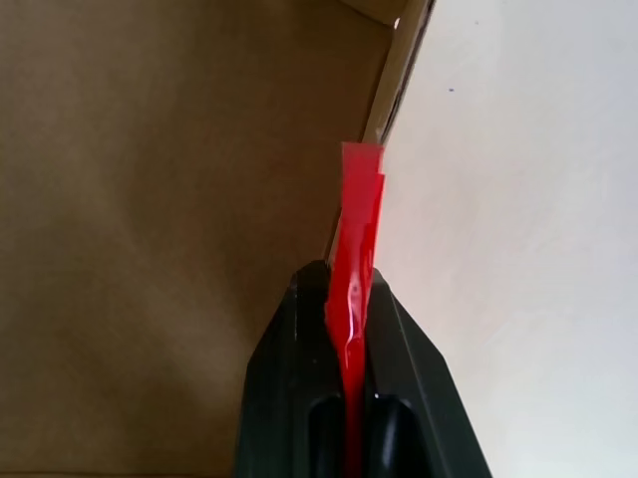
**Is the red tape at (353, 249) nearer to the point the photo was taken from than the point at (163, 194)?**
Yes.

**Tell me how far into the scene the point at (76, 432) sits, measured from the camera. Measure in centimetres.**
11.5 centimetres.

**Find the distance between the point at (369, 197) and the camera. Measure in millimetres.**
67 millimetres.

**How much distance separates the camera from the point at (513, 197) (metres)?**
0.145 metres.

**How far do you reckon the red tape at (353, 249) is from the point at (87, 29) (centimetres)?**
11.1 centimetres.

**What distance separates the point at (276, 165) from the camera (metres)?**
0.121 metres.

